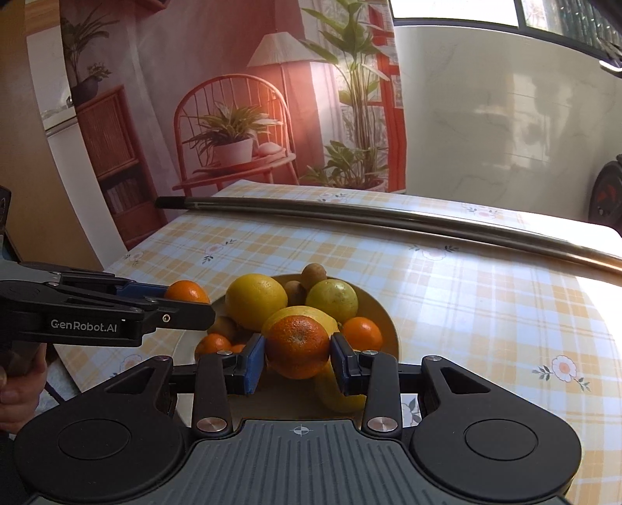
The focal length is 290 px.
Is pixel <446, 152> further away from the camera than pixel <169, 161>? yes
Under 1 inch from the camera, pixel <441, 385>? no
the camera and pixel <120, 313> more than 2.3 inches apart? yes
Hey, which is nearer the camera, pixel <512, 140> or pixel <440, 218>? pixel <440, 218>
